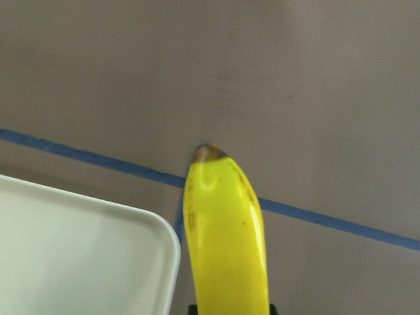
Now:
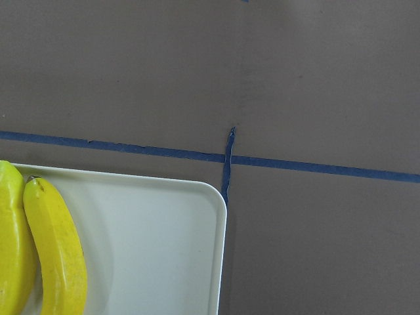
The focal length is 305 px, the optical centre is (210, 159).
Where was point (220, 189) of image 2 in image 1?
[173, 223]
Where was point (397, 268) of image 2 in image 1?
out of view
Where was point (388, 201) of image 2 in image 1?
[373, 266]
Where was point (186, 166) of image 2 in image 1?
[130, 185]
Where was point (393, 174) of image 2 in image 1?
[383, 233]
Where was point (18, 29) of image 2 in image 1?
out of view
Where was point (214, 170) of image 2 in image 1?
[168, 196]
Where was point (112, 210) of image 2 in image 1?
[15, 231]
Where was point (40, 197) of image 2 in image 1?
out of view
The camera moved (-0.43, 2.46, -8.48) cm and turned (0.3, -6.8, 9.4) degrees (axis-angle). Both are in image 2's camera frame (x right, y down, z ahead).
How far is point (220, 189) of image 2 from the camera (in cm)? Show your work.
In image 1: (173, 223)
Lens distortion: small
With the camera's turn undone = (173, 223) rotated by (-0.3, 6.8, -9.4) degrees = (220, 227)
Shift in y = 227 - 189 = 38 px
Pixels from centre = 227 - 159 = 68 px
Depth = (focal length · move down - pixels from centre · move ahead) / shift = (305 · 2.46 - 68 · (-8.48)) / 38 = (750.3 - (-576.64)) / 38 = 1326.94 / 38 = 34.9 cm
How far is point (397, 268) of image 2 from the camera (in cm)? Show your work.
In image 1: out of view, so can't triangulate
Depth by eye ≈ 33.5 cm
